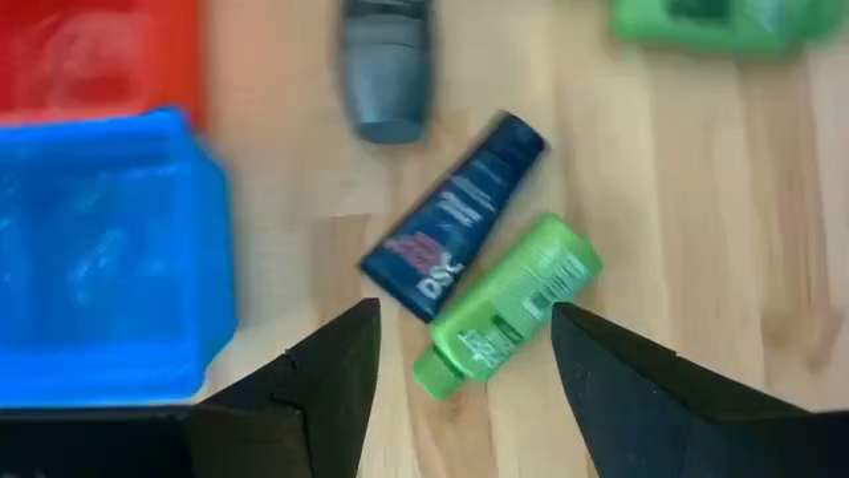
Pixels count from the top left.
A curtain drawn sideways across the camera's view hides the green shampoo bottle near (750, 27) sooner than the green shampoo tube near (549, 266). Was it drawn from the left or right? right
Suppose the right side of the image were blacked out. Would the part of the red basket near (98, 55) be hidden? no
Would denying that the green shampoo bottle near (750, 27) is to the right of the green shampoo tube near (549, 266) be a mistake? yes
